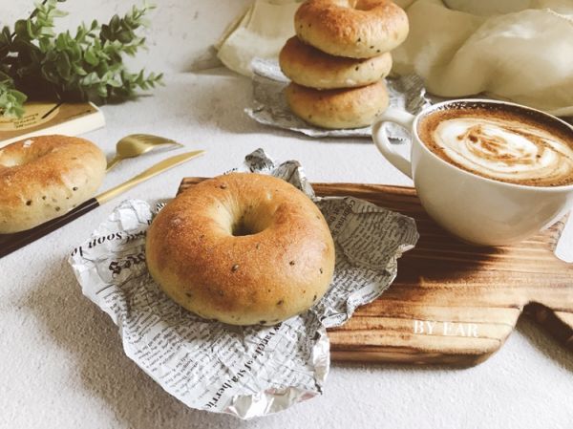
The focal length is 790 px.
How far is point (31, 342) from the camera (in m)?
0.415
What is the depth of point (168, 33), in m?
0.700
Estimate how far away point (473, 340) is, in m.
0.410
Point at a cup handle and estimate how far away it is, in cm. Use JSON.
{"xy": [386, 142], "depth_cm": 49.0}
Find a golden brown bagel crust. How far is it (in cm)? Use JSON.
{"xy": [244, 259], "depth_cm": 40.2}
